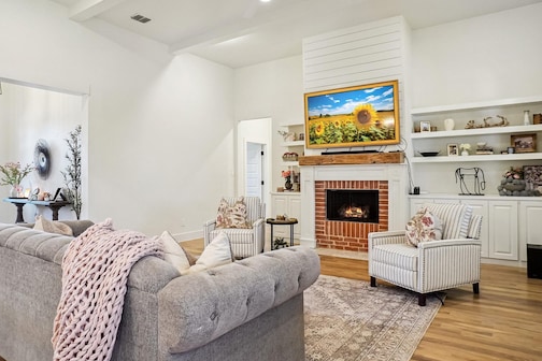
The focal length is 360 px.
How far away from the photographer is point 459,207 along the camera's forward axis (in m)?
3.78

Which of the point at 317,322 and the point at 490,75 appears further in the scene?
the point at 490,75

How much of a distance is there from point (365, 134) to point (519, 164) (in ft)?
6.77

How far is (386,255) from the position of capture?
3662 mm

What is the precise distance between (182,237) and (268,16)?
3.97 metres

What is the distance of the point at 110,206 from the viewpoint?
5.32 meters

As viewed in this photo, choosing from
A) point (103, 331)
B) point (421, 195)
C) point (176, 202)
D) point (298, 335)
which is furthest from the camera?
point (176, 202)

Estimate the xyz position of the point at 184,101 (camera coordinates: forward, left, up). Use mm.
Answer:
(6563, 1601, 1459)

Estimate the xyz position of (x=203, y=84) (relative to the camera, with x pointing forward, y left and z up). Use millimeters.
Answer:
(6969, 1319, 1883)

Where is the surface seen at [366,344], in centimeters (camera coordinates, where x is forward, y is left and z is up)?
(257, -67, -115)

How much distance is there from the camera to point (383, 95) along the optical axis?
534cm

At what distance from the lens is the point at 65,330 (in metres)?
1.41

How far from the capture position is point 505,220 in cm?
474

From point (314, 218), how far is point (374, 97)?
2115 millimetres

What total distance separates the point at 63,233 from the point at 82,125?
3.07 metres

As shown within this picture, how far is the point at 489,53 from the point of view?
5.17 m

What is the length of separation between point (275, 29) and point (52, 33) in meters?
3.10

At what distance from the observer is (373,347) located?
252 cm

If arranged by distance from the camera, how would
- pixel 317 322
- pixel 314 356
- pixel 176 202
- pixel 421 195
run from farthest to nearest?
pixel 176 202, pixel 421 195, pixel 317 322, pixel 314 356

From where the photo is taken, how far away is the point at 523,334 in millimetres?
2764

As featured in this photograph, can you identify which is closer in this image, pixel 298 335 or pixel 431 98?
pixel 298 335

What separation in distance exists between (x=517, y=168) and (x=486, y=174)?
368mm

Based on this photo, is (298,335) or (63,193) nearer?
(298,335)
